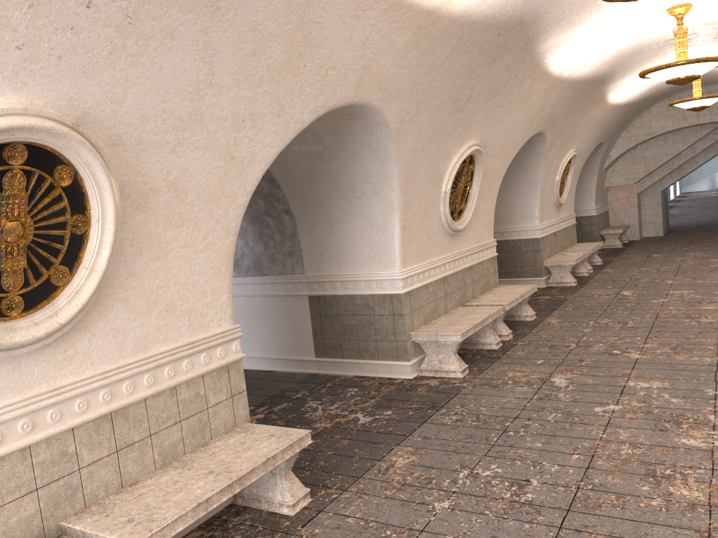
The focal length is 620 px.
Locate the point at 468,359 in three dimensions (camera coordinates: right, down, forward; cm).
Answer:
(133, 110, 756)

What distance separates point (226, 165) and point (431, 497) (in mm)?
2637

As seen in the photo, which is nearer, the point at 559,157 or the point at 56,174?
the point at 56,174

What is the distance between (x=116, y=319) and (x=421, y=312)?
424 cm

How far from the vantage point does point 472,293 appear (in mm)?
8785

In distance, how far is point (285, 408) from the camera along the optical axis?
6421 mm

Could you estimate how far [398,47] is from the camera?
5107 millimetres

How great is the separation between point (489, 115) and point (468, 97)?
3.20 ft

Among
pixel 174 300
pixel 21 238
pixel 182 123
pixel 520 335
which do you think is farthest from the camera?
pixel 520 335

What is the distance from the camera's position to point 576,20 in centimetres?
707

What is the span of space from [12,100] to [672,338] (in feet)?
23.9

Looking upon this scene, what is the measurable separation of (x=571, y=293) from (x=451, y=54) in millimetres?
6545

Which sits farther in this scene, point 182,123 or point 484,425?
point 484,425

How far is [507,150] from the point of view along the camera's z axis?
9296mm

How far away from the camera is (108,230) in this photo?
343 cm

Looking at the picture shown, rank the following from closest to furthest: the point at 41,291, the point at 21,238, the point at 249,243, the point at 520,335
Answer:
the point at 21,238 → the point at 41,291 → the point at 249,243 → the point at 520,335

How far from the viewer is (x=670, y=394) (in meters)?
5.63

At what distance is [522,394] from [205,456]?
3305 millimetres

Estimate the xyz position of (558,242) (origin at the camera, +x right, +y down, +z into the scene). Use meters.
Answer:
(4.26, -0.56, 13.28)

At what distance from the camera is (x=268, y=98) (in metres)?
4.24

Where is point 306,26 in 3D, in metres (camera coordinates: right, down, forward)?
(-0.34, -1.59, 4.07)

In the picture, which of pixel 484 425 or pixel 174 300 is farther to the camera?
pixel 484 425

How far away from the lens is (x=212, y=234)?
14.1 feet
